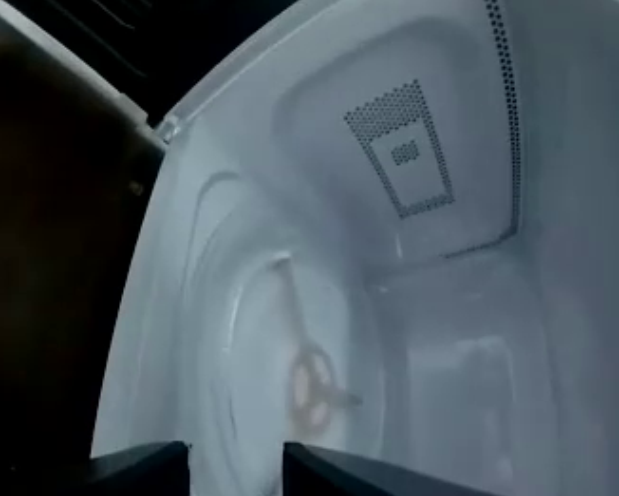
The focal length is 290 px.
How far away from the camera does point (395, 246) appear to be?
313mm

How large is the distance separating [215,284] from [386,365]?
0.226 metres

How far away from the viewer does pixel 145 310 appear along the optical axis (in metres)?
0.103

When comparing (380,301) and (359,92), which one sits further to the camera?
(380,301)

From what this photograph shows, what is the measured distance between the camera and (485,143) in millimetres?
204

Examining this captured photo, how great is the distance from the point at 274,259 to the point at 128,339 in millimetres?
112

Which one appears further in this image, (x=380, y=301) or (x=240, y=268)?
(x=380, y=301)

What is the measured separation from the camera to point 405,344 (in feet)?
0.985

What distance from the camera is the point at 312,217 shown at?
0.245 metres

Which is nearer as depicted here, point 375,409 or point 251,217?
point 251,217

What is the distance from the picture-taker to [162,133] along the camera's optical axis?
0.178 meters

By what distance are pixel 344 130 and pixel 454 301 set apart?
8.00 inches

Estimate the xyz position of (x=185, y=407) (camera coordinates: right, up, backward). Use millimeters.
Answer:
(-51, -67, -101)

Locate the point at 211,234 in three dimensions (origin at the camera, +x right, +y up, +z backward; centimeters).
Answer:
(-5.2, 0.8, -15.0)

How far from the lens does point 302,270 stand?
22.2 cm

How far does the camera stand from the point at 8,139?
10.0cm

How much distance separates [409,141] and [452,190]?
72 millimetres
